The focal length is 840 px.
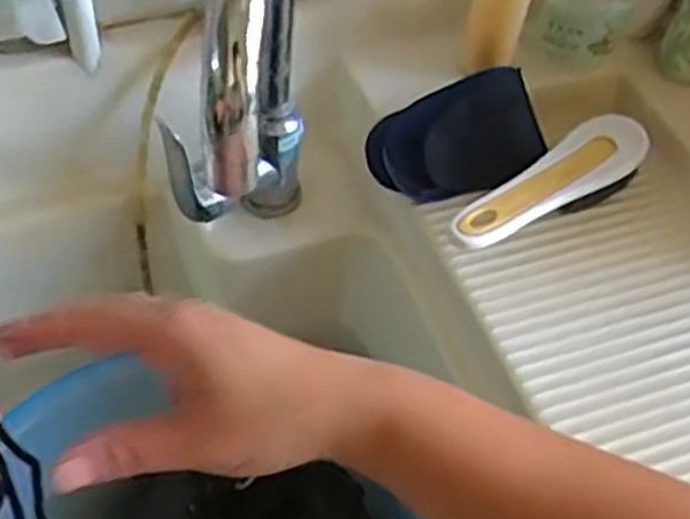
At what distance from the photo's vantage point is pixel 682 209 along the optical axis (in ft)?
2.118

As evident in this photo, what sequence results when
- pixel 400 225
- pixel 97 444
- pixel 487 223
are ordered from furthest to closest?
1. pixel 400 225
2. pixel 487 223
3. pixel 97 444

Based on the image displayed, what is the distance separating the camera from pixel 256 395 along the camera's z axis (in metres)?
0.310

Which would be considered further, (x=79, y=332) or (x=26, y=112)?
(x=26, y=112)

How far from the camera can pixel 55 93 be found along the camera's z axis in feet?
2.035

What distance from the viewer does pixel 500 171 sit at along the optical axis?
62.0 centimetres

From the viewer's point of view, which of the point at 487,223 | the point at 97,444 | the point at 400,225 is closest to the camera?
the point at 97,444

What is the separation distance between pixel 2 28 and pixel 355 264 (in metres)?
0.312

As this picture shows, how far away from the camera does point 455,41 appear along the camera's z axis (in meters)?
0.672

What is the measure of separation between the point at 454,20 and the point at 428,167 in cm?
13.5

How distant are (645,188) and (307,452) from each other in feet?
1.421

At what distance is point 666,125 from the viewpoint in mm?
664

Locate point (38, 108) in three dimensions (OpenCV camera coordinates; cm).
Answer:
(-23.2, -11.4, 62.2)

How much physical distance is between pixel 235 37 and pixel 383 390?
14.3 cm

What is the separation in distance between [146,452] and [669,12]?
0.578m

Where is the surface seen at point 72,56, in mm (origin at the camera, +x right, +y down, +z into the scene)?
(-199, -148, 602)

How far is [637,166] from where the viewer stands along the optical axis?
0.644m

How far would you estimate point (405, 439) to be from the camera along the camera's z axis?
316 mm

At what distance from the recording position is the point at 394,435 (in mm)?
316

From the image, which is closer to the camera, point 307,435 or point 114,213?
point 307,435

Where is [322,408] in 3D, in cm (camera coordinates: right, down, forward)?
(-0.9, 5.6, 31.4)

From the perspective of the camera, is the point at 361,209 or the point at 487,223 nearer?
the point at 487,223

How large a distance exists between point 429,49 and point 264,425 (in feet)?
1.455
